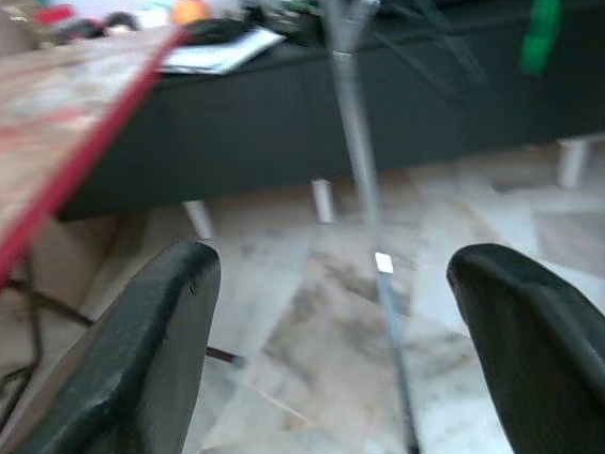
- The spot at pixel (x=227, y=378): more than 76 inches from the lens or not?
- nope
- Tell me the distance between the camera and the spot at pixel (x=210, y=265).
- approx. 3.9 inches
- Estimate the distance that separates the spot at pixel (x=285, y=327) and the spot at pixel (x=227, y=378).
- approx. 7.3 inches
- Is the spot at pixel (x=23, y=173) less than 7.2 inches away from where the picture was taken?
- nope
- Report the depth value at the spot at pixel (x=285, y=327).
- approx. 42.6 inches
